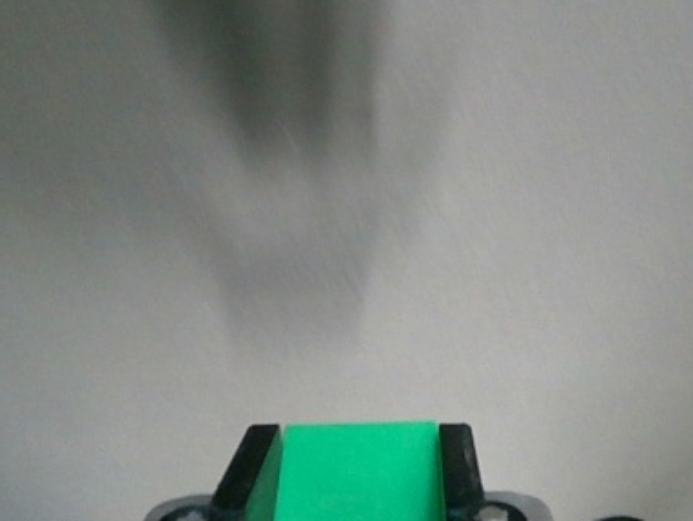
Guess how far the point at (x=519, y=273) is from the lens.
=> 9.1 in
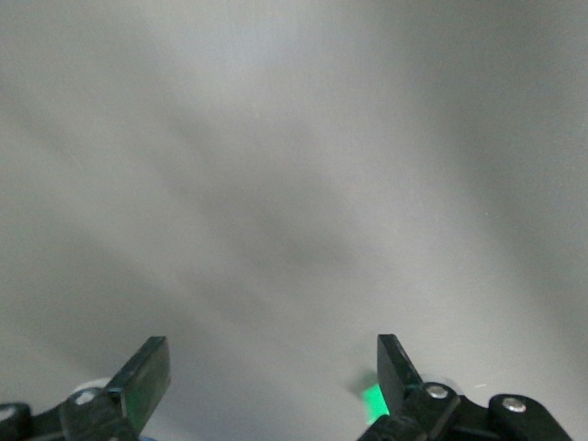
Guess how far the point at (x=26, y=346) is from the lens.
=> 12.7 in
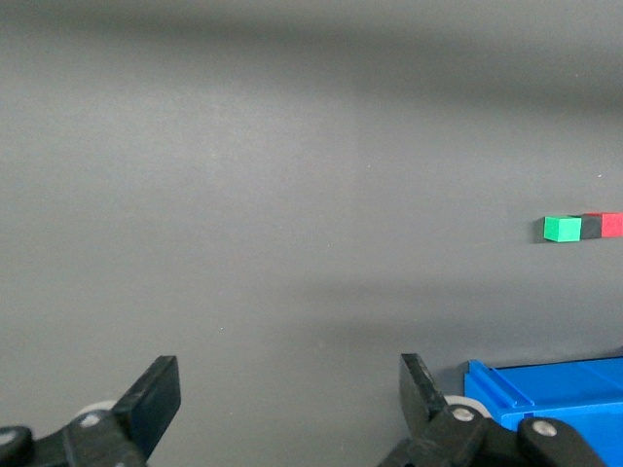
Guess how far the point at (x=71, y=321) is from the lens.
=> 22.8 in
